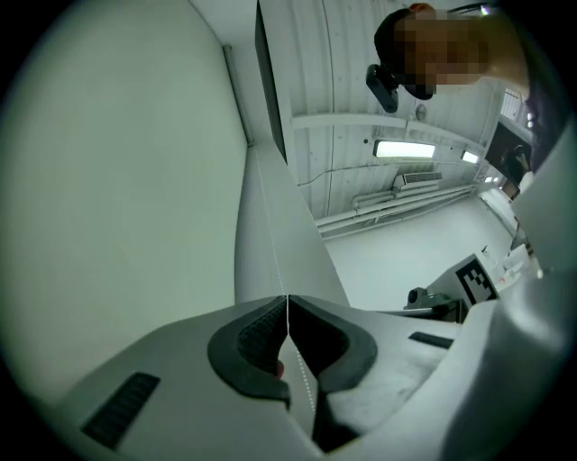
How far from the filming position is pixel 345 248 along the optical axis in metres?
2.281

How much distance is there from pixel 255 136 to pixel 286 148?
345 millimetres

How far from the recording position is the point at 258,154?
0.812 m

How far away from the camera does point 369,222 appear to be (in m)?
2.349

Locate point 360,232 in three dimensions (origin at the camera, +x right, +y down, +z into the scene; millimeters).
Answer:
(1329, 77, 2384)

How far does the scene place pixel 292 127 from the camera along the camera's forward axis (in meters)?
1.069

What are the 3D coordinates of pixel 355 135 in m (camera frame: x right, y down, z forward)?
(0.826, -1.163, 1.403)

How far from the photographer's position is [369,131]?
4.473ft

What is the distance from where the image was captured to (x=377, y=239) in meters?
2.274

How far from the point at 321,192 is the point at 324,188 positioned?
71 mm

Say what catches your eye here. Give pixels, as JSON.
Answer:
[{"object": "bead chain", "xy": [306, 381]}]

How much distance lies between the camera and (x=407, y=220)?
2.348 metres

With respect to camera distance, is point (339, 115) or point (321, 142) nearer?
point (339, 115)

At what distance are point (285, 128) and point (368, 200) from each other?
183.7 centimetres

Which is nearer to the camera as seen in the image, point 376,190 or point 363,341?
point 363,341

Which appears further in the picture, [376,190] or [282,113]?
[376,190]

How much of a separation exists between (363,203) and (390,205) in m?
0.509

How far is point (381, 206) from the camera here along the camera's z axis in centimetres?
201.7
